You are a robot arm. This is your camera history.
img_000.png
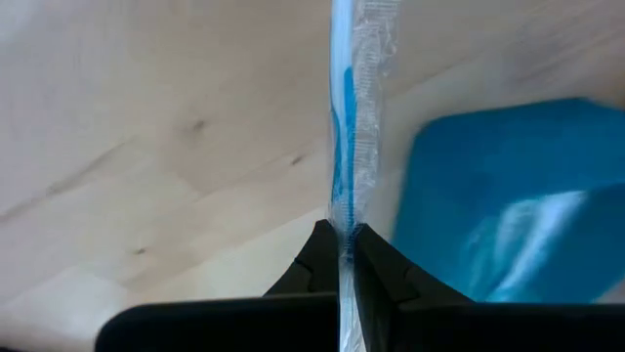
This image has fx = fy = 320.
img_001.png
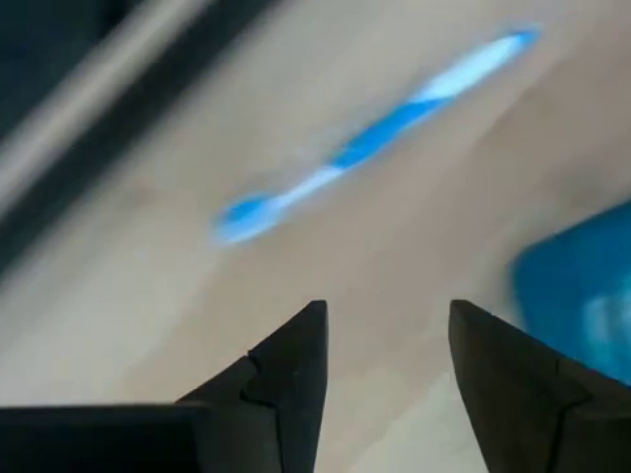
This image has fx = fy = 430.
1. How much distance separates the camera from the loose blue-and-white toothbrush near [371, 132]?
I'd say 20.7 centimetres.
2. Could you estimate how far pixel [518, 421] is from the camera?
The depth is 6.8 centimetres.
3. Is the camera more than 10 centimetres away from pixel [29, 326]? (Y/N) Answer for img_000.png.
Y
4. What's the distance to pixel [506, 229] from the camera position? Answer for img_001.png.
Its depth is about 23.8 centimetres.
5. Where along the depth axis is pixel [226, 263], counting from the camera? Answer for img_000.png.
I'd say 23.3 centimetres.
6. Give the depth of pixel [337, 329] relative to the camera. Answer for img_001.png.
It's about 23.4 centimetres away.
